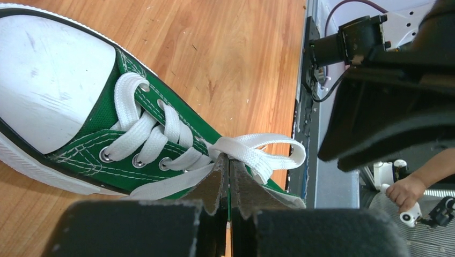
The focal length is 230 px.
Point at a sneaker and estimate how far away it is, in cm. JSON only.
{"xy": [103, 135], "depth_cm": 11.5}
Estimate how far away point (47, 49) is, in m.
0.10
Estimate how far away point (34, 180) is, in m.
0.13
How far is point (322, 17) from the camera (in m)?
0.66
